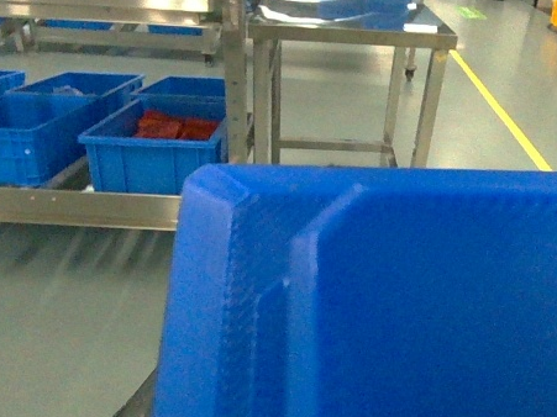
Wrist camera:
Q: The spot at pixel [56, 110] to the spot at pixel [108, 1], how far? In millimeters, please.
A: Close to 775 mm.
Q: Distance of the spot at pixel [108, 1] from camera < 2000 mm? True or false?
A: true
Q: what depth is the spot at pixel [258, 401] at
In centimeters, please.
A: Roughly 6.4 cm from the viewpoint.
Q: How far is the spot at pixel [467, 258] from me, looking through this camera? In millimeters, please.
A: 63 mm, roughly.
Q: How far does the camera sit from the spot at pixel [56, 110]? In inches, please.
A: I'd estimate 68.0 in.
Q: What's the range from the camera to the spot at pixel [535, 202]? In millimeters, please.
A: Approximately 65 mm.
